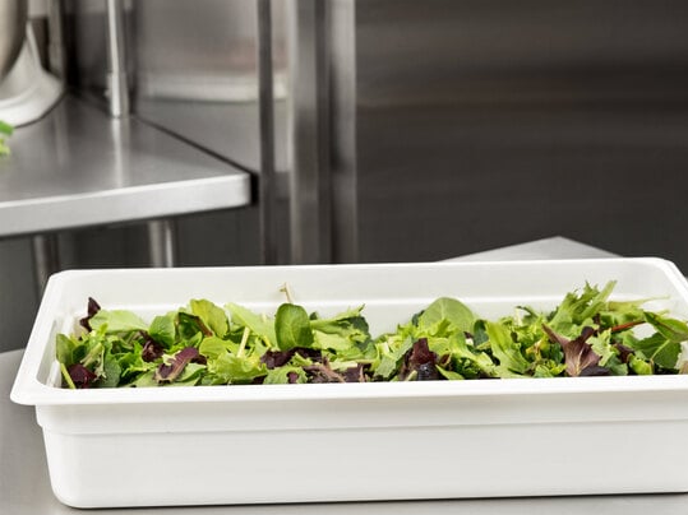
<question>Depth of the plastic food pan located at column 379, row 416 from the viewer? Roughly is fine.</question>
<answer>136 centimeters</answer>
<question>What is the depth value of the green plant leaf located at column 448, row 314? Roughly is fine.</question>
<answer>154 centimeters</answer>
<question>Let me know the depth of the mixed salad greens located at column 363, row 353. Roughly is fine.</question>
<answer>148 centimeters</answer>
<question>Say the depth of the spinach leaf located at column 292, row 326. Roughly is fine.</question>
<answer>147 centimeters</answer>
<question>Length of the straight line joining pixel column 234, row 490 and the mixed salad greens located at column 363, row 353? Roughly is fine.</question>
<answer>16 centimeters</answer>
